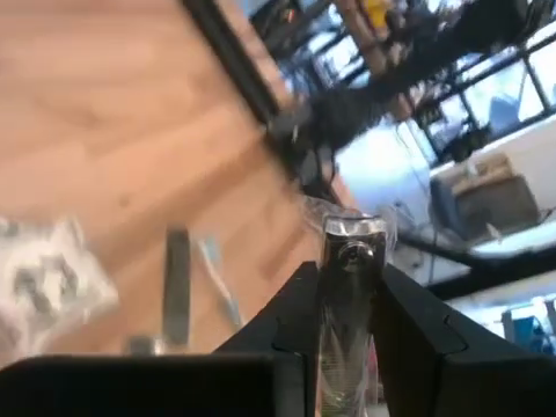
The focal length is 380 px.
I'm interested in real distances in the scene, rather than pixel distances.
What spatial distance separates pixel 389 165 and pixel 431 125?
4.939 ft

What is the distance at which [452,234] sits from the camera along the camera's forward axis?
122.97 inches

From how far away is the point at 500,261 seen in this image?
588 mm

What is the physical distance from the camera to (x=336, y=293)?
89mm

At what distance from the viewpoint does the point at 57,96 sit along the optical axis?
390 mm

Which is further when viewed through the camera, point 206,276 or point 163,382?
point 206,276

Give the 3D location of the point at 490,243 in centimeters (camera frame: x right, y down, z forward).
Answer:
(191.4, 31.8, 318.8)

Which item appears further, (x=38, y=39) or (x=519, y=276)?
(x=519, y=276)

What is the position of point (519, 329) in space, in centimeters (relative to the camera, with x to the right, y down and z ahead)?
(282.9, 142.1, 409.2)

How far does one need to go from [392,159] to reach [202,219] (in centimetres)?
323.5

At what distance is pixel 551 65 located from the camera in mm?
3644

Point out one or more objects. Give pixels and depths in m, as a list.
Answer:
- slim silvery wrapped stick [346,313]: 0.091 m

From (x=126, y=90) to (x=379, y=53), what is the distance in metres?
1.503

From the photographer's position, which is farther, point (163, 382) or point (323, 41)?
point (323, 41)

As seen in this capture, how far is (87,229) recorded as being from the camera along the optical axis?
358mm

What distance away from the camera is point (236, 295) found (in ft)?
1.508

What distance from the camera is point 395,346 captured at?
0.074 meters

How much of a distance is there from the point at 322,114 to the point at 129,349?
0.446 meters
